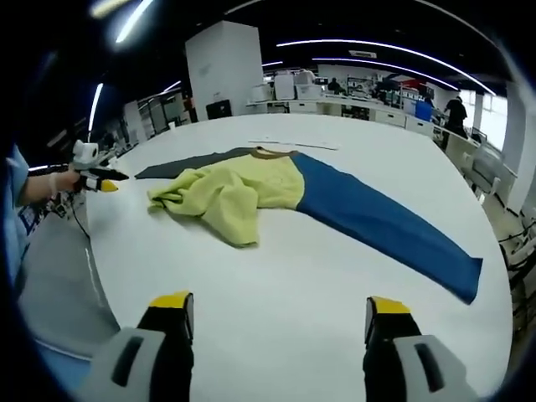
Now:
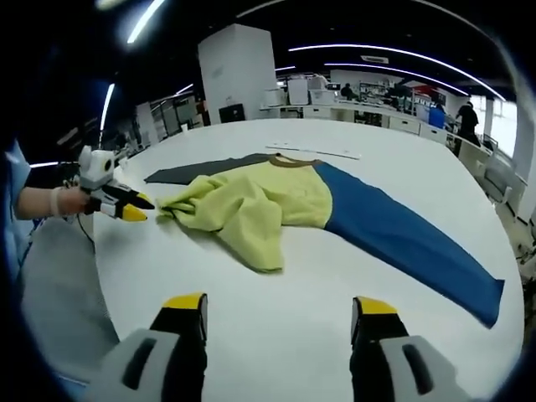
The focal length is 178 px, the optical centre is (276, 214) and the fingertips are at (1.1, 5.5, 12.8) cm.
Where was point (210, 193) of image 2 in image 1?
[195, 182]
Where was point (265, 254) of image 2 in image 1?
[243, 232]
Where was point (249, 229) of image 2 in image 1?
[230, 212]
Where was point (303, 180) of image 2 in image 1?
[280, 169]
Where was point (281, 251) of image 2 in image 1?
[257, 230]
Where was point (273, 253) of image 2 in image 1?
[250, 232]
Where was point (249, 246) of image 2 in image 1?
[229, 227]
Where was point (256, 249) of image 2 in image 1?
[235, 229]
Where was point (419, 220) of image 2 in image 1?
[391, 203]
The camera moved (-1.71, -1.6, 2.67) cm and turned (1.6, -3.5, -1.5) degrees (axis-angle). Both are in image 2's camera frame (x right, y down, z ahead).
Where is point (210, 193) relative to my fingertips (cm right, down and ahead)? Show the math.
In image 1: (195, 182)
Lens distortion: small
With the camera's turn undone = (195, 182) rotated by (-1.6, 3.5, 1.5) degrees = (209, 186)
Disparity in y = 186 − 193 = -7 px, too small to triangulate
Depth by eye ≈ 23.2 cm
Right of the camera ≈ -9.1 cm
Down from the camera ≈ -3.0 cm
Offset = (right, down, depth) − fingertips = (-9.1, -3.0, 23.2) − (1.1, 5.5, 12.8) = (-10.2, -8.5, 10.4) cm
Between the fingers? no
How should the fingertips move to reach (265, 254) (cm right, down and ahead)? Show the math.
In image 1: (243, 232)
Lens distortion: small
With the camera's turn undone = (243, 232) rotated by (-1.6, 3.5, 1.5) degrees = (254, 236)
Disparity in y = 236 − 254 = -18 px
Pixels from centre = 236 − 214 = 22 px
Depth = (focal length × move down − pixels from centre × move ahead) ÷ disparity = (178 × (-1.6) − 22 × 2.67) ÷ (-18) = (-284.8 − 58.74) ÷ (-18) = -343.54 ÷ (-18) = 19.1 cm
Right of the camera = (x − centre x) × depth ÷ focal length = (265 − 276) × 19.1 ÷ 178 = -1.2 cm
Down from the camera = (y − centre y) × depth ÷ focal length = (254 − 214) × 19.1 ÷ 178 = 4.3 cm
Offset = (right, down, depth) − fingertips = (-1.2, 4.3, 19.1) − (1.1, 5.5, 12.8) = (-2.3, -1.2, 6.3) cm
Between the fingers? no
